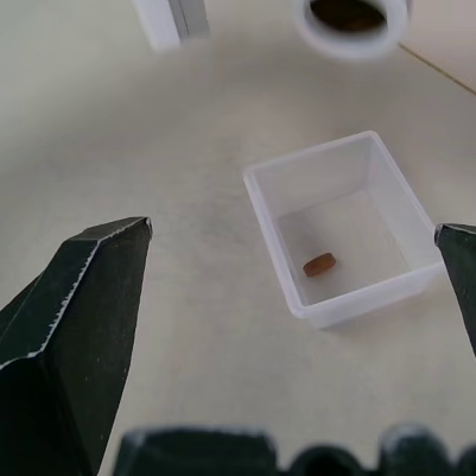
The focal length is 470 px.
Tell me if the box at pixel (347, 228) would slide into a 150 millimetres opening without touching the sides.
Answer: yes
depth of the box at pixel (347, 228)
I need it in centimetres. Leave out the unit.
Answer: 26.1
